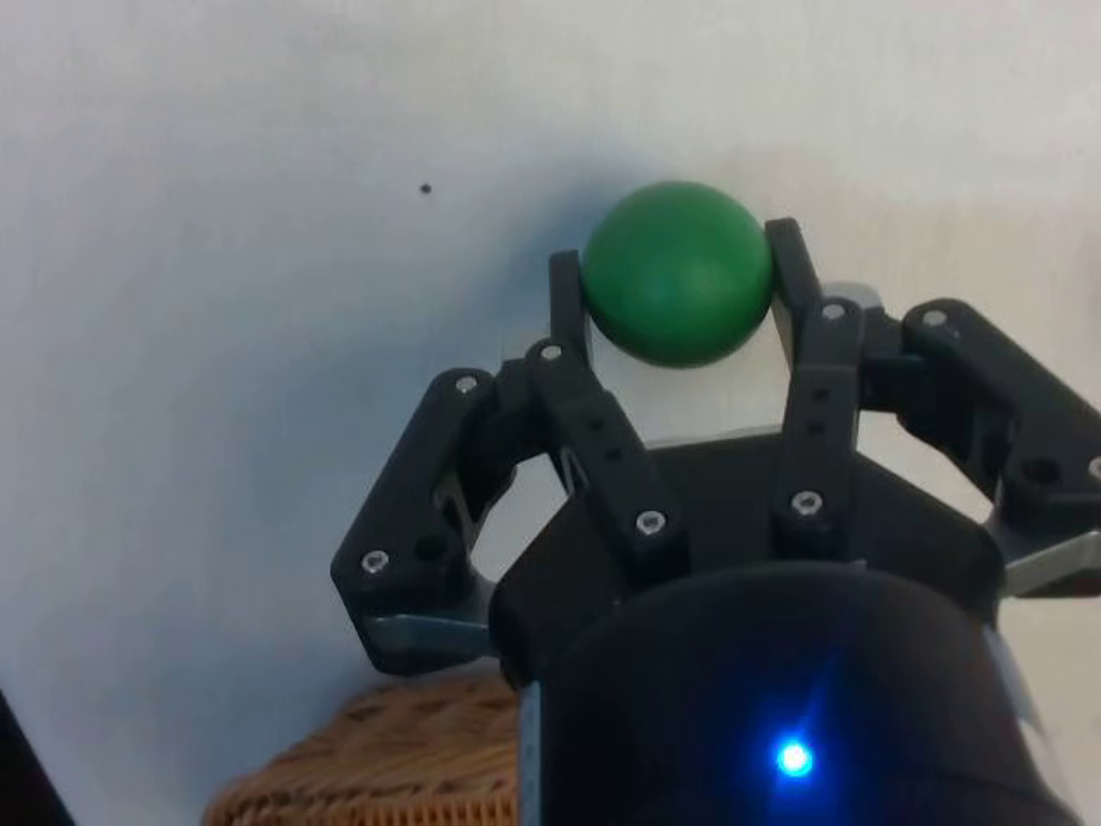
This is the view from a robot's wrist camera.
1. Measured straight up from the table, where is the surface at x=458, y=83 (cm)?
0.0 cm
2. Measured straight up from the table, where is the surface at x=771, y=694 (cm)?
19.0 cm
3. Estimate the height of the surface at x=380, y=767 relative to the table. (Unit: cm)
6.0 cm
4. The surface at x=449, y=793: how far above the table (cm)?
6.6 cm
